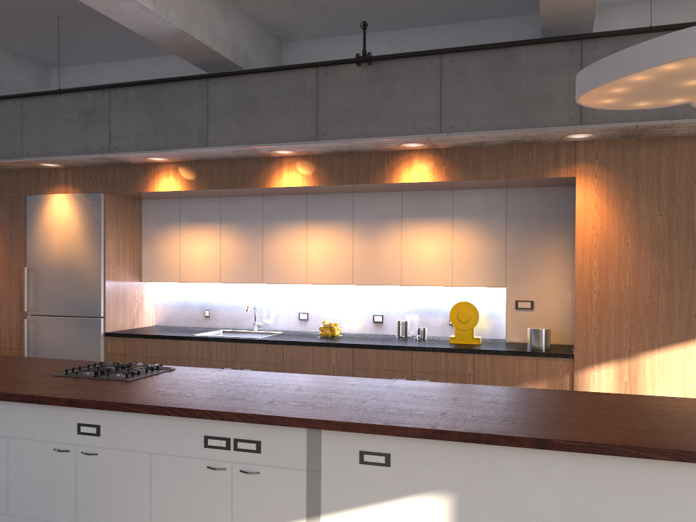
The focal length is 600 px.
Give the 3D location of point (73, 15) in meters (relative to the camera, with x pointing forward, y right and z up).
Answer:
(5.42, -2.70, 2.33)

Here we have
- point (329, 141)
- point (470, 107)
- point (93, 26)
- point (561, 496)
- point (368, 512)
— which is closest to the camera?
point (561, 496)

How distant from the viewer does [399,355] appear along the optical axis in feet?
16.9

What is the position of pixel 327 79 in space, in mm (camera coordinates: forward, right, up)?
(4802, -366, 1550)

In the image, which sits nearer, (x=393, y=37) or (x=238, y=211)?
(x=393, y=37)

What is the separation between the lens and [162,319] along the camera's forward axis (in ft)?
22.2

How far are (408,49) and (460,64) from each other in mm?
1347

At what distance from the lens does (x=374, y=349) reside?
5.21 m

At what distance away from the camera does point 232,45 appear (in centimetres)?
516

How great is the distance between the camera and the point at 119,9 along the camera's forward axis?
13.5ft

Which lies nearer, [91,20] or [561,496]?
[561,496]

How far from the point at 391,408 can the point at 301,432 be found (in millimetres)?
490

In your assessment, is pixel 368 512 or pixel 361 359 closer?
pixel 368 512

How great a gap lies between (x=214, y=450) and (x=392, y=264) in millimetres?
2867

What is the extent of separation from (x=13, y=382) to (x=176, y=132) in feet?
7.94

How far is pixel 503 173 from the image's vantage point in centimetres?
490

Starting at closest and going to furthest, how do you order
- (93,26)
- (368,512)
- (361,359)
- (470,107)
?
(368,512)
(470,107)
(361,359)
(93,26)

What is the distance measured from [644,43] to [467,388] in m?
2.14

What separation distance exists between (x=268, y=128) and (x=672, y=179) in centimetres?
318

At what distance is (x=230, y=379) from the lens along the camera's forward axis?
158 inches

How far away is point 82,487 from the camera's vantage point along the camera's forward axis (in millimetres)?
3538

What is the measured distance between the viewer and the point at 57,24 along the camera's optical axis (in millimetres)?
5621

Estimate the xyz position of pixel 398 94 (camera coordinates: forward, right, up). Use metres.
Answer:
(4.63, 0.19, 1.38)
